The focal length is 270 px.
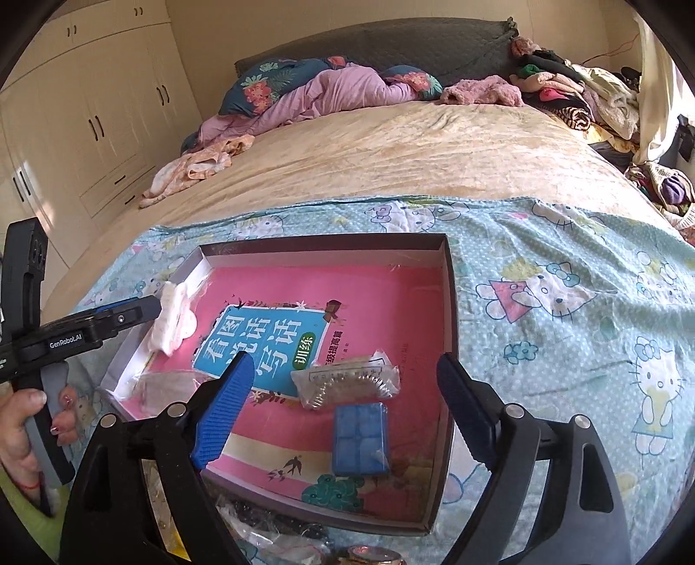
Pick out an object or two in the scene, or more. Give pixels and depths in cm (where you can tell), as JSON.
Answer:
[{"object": "pink book", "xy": [382, 287], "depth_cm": 24.2}, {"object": "blue case", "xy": [361, 439], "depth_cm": 12.7}, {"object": "bagged coil bracelet", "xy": [348, 385]}, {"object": "Hello Kitty sheet", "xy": [565, 304], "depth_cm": 17.7}, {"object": "shallow box", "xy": [450, 304]}, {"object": "beige bed", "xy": [391, 152], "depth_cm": 51.5}]

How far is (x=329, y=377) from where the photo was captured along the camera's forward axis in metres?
0.163

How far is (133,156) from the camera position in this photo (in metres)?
1.525

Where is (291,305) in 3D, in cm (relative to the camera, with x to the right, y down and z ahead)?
(-5.0, 1.9, 24.7)

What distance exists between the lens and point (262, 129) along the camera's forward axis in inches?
46.77

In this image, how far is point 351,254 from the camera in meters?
0.265

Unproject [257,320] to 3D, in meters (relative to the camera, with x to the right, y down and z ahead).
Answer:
(-0.083, 0.033, 0.241)

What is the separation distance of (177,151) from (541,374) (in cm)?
289.9

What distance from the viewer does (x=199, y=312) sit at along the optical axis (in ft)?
0.891

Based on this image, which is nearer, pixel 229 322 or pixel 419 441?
pixel 419 441

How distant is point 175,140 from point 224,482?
2.834 metres

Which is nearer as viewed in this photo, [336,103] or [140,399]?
[140,399]

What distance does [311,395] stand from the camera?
16.5 cm

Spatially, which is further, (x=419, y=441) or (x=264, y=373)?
(x=264, y=373)

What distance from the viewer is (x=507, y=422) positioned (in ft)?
0.210

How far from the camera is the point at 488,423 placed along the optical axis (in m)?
0.066

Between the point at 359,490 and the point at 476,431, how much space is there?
0.098m

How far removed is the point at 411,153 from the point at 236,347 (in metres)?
0.494
